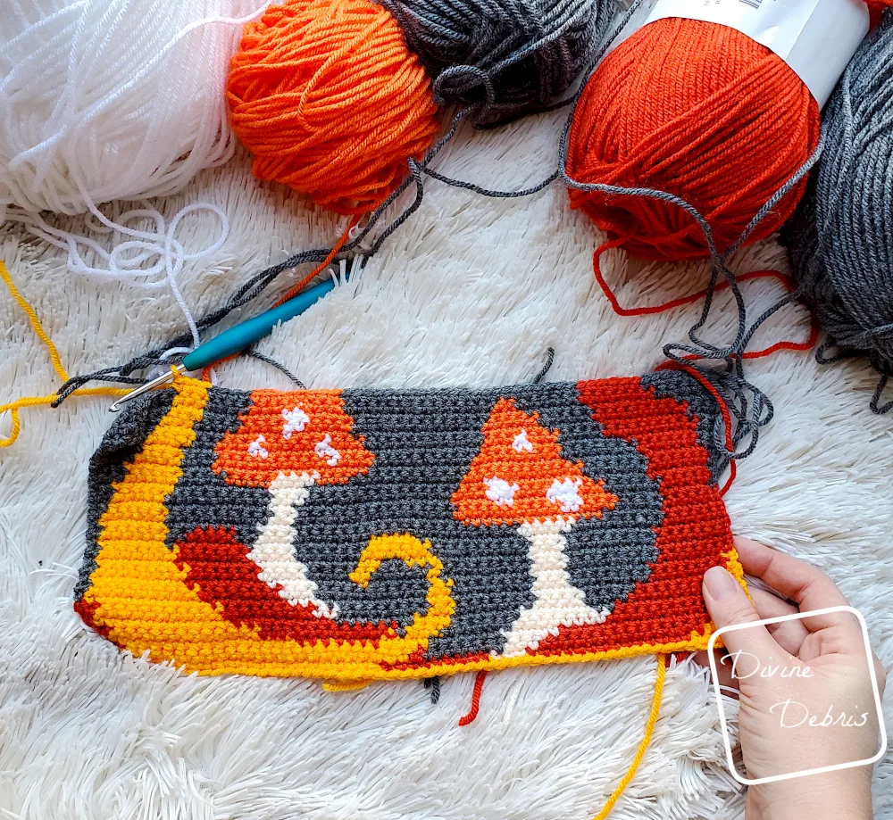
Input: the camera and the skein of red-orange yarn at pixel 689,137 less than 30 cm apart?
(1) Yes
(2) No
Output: (2) No
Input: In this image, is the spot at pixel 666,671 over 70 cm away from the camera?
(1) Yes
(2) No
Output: (2) No
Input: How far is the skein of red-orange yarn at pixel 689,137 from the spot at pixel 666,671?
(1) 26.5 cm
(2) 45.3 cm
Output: (1) 26.5 cm
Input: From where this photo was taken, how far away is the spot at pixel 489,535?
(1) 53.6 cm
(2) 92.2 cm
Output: (1) 53.6 cm
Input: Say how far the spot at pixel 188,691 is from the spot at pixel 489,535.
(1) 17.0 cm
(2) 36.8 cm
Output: (1) 17.0 cm
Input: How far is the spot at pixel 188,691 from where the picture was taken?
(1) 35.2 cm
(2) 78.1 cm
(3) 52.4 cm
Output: (3) 52.4 cm
